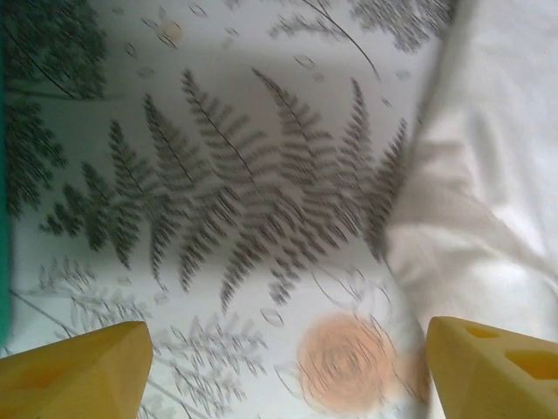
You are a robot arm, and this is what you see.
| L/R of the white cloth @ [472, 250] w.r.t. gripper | right |
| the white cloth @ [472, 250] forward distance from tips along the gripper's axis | 5 centimeters |
